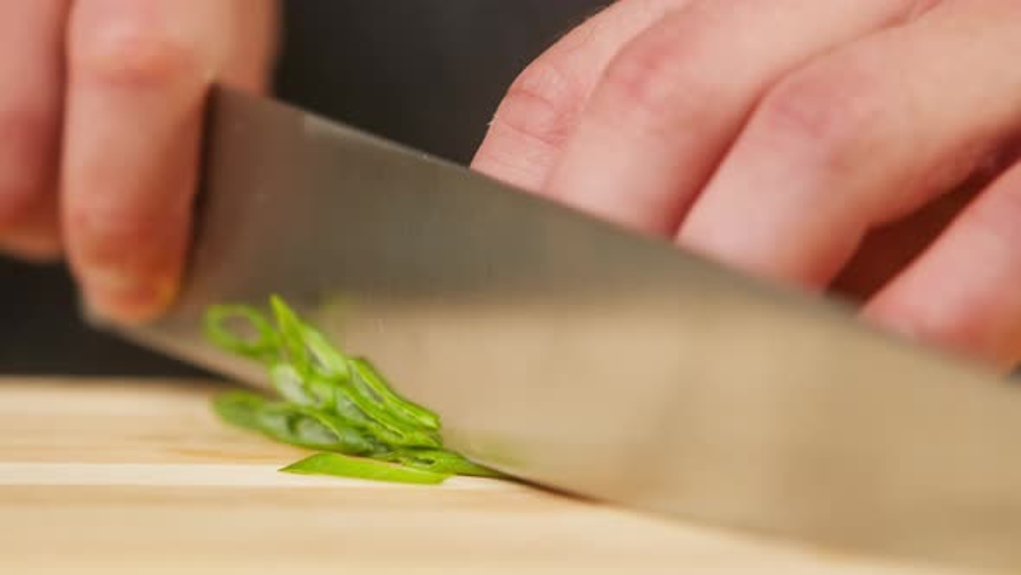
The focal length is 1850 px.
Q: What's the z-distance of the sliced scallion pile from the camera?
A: approx. 10.0 inches
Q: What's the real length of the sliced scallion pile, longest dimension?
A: approx. 1.8 inches
